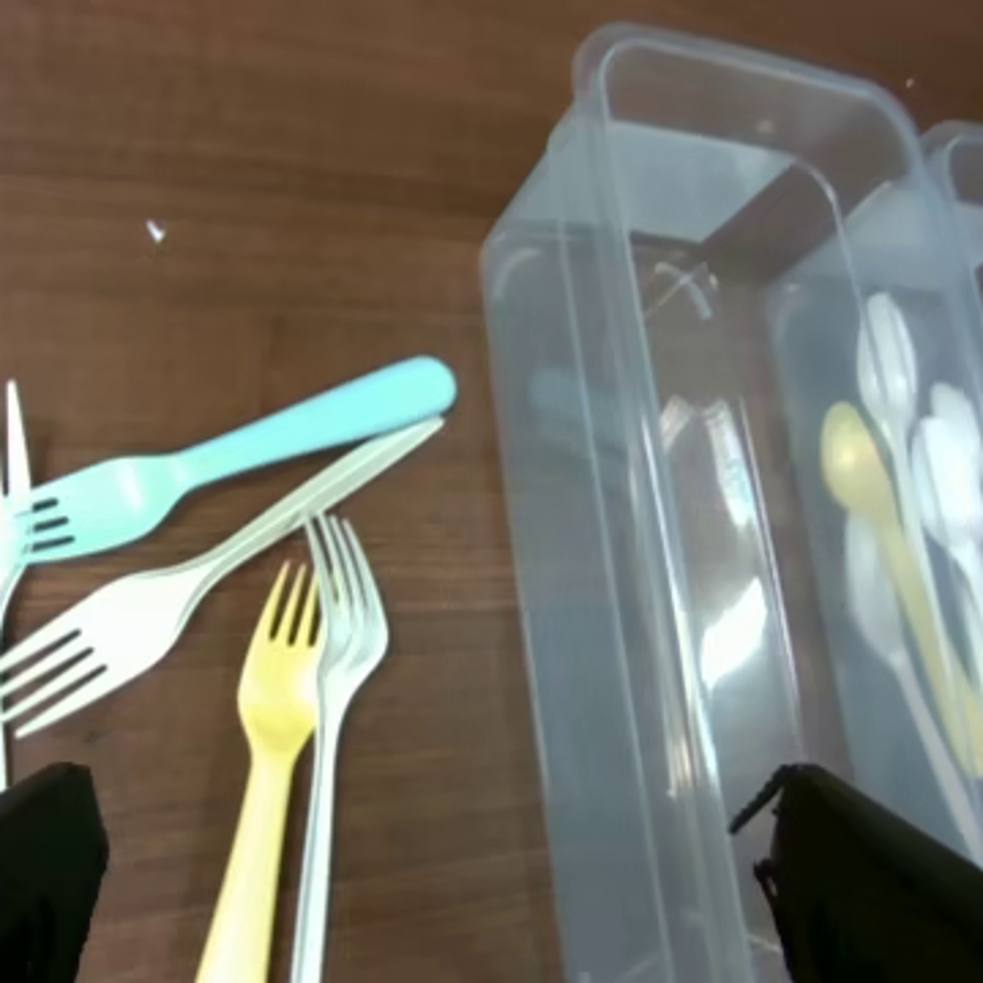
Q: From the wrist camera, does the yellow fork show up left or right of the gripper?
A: left
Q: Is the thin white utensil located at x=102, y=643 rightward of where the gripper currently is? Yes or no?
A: no
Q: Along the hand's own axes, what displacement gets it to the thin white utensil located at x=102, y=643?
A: left: 9.5 centimeters; down: 7.8 centimeters; forward: 13.8 centimeters
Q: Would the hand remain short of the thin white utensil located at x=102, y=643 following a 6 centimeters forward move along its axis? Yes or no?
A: yes
